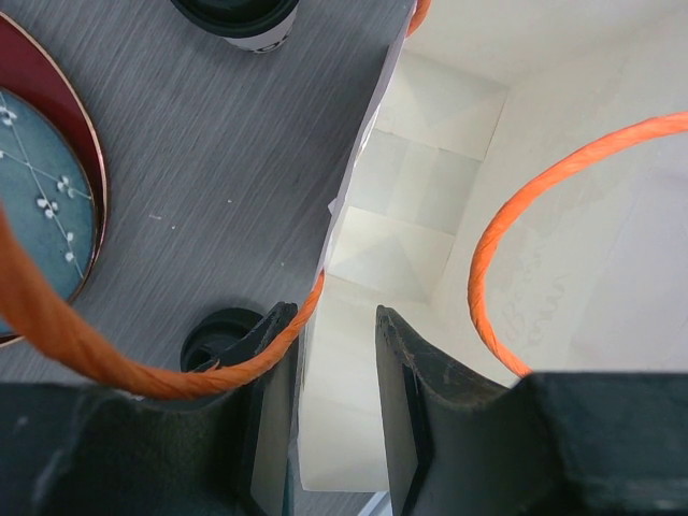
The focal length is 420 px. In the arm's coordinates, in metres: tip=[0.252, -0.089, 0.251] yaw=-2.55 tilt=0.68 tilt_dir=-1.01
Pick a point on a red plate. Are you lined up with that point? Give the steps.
Red plate: at (29, 72)
Spot straight below the gripper: (331, 228)
Error right in the picture ≈ -0.240 m
Error up in the picture ≈ 0.127 m
Picture right, in the arm's axes = (cos(yaw), sin(yaw)) = (cos(-2.55), sin(-2.55)) = (-0.830, -0.558)
Picture up, in the arm's axes = (-sin(yaw), cos(yaw)) = (0.558, -0.830)
Move = error right × picture right + error up × picture up = -0.240 × (-0.830, -0.558) + 0.127 × (0.558, -0.830) = (0.270, 0.029) m
Goal = tip + move = (0.252, -0.089) + (0.270, 0.029) = (0.522, -0.060) m
Length of the move = √(0.270² + 0.029²) = 0.272 m
Lined up (within 0.02 m)? 0.272 ≥ 0.02, so no
